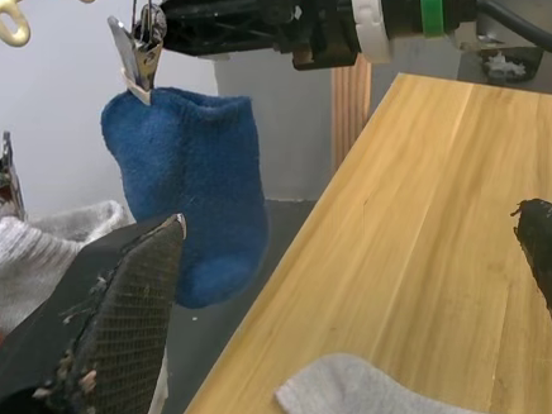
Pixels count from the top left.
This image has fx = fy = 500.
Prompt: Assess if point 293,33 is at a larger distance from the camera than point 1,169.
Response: Yes.

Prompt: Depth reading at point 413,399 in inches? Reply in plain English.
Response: It's roughly 12.0 inches from the lens.

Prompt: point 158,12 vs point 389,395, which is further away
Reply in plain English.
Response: Point 389,395, it's more distant.

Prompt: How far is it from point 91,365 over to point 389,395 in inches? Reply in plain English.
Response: About 11.0 inches, straight-line.

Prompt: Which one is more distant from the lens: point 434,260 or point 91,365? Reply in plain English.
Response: Point 434,260 sits farther back.

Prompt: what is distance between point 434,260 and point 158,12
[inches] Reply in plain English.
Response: I get 11.0 inches.

